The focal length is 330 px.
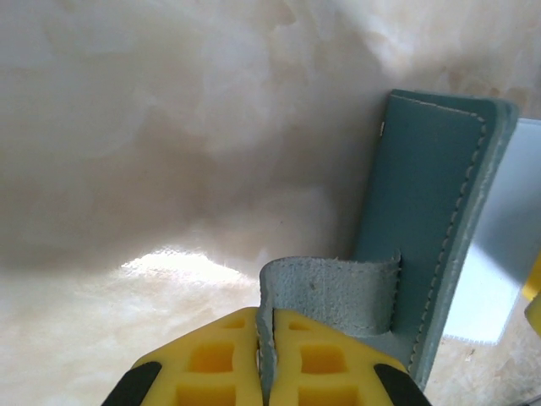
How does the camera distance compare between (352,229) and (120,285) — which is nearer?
(120,285)

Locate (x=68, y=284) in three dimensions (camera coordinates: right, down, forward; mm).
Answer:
(-59, 24, 99)

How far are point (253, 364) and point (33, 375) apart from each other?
8.4cm

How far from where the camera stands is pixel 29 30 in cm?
7.5

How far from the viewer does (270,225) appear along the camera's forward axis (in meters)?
0.128

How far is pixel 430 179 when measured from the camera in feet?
0.335

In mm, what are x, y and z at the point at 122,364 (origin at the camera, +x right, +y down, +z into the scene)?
(-51, 57, 118)

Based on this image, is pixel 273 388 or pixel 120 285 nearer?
pixel 273 388

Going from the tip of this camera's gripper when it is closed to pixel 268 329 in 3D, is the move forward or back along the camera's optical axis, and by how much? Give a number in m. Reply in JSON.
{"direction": "back", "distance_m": 0.018}

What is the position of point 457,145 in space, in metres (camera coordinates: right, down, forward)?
(0.053, -0.017, 0.091)

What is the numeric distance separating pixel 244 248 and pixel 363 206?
0.193ft

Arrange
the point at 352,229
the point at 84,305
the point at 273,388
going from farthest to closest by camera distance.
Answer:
the point at 352,229
the point at 84,305
the point at 273,388

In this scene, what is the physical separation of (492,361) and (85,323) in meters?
0.370

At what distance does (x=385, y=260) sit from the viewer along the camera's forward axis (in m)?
0.124

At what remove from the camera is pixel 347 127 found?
0.130m

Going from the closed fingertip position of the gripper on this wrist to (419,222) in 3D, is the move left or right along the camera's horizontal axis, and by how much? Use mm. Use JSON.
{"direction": "right", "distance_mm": 48}

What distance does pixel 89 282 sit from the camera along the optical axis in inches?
4.01

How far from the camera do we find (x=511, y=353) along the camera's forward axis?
34.1 centimetres

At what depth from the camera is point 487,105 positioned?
8.4cm

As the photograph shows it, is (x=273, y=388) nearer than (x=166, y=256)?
Yes

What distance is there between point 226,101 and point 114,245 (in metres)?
0.056

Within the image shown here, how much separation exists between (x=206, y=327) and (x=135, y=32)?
3.00 inches

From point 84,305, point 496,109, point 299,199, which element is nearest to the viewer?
point 496,109

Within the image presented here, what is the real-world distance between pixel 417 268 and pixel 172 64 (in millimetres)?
95

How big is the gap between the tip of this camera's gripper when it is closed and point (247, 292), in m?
0.042

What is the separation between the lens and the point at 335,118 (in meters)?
0.125

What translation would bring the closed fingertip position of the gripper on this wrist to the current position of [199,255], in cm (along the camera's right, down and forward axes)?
(-2.4, -1.7, 2.4)
